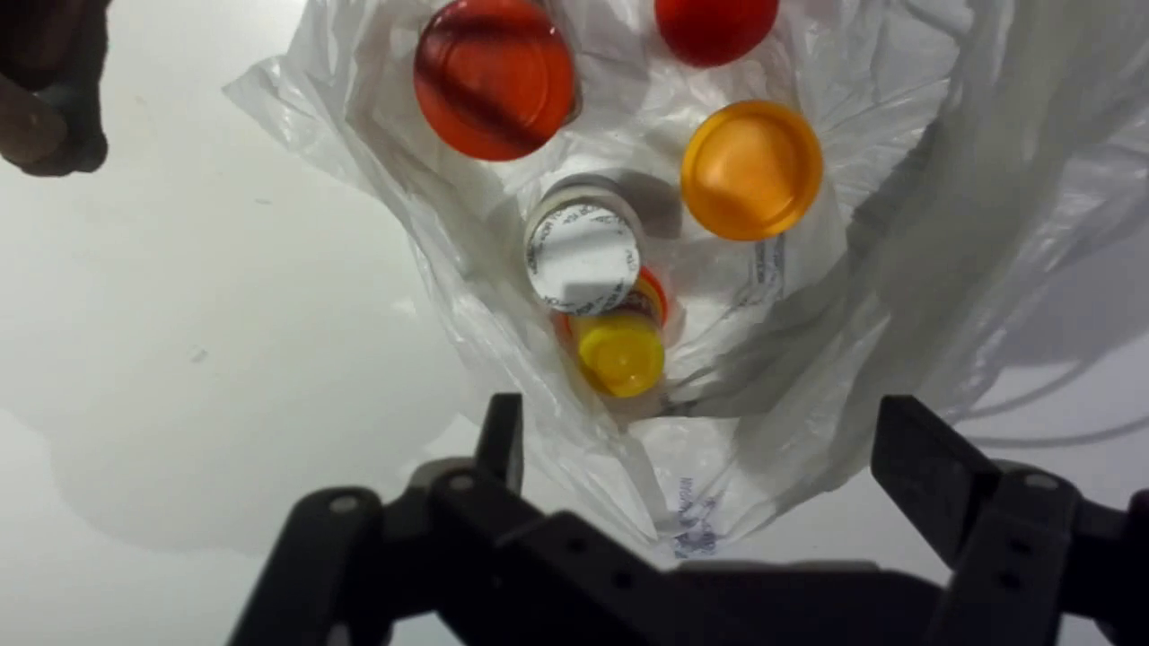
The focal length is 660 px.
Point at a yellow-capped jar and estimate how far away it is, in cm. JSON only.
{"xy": [620, 357], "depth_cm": 28.0}
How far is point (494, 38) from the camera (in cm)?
17.3
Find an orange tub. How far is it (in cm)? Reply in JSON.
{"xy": [752, 170], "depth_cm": 24.2}
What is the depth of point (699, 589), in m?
0.084
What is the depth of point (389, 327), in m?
0.338
